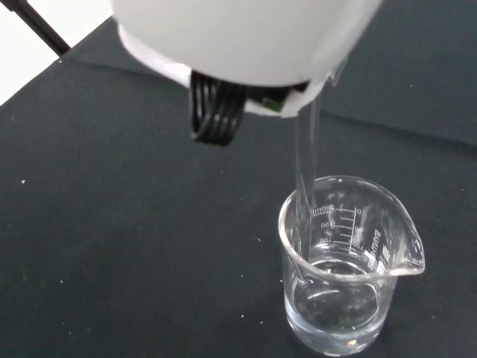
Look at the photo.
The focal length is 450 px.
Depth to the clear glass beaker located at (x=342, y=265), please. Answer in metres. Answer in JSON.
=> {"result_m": 0.299}
